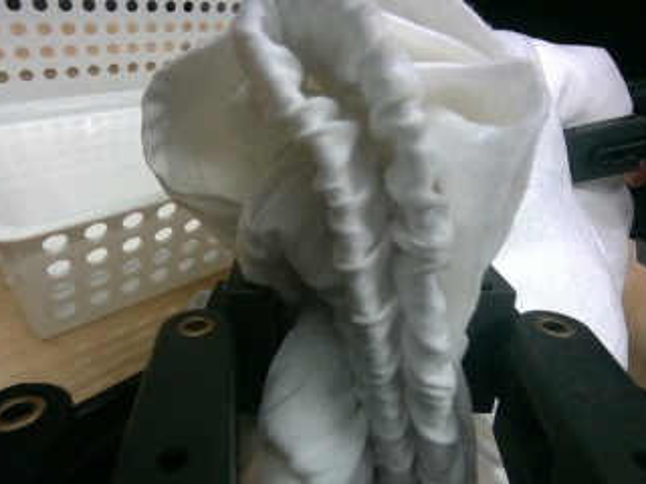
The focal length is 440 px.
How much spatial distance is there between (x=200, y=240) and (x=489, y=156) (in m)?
0.168

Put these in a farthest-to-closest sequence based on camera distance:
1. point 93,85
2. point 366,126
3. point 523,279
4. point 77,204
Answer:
point 93,85 → point 77,204 → point 523,279 → point 366,126

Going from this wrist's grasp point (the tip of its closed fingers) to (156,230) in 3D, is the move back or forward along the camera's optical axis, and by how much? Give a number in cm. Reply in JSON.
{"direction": "forward", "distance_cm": 7.2}

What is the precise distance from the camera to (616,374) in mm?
63

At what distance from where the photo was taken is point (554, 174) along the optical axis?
16.0 centimetres

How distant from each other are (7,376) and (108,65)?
23.8 centimetres

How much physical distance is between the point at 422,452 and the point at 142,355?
174mm

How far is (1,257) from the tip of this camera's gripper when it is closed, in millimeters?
124

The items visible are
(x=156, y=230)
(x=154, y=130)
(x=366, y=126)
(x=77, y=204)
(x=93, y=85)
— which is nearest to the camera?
(x=366, y=126)

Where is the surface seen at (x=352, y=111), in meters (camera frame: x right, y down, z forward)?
(0.004, -0.019, 0.065)

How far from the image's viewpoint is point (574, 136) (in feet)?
0.599

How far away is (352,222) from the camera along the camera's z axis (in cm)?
6.3

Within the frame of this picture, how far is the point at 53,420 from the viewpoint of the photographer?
0.053 metres

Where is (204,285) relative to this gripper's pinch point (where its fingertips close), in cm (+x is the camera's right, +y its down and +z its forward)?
(-7.2, 1.8, 12.8)

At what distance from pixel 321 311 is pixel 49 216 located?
226 mm

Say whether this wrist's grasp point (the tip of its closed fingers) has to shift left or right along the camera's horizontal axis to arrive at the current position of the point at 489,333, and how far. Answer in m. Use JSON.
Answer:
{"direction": "right", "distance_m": 0.023}

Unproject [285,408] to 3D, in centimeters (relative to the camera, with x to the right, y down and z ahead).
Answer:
(-0.6, 2.7, 7.0)

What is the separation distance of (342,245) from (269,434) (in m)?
0.032

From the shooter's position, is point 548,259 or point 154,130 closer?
point 154,130

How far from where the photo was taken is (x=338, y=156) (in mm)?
62

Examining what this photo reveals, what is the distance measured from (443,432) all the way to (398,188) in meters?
0.038

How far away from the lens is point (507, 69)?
6.5cm

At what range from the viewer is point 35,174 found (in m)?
0.259

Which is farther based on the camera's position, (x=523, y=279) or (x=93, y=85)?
(x=93, y=85)

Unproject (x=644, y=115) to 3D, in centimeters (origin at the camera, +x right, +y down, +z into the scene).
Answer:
(15.3, -6.0, 21.1)

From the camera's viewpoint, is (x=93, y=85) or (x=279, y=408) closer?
(x=279, y=408)

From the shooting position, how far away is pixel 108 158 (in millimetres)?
290
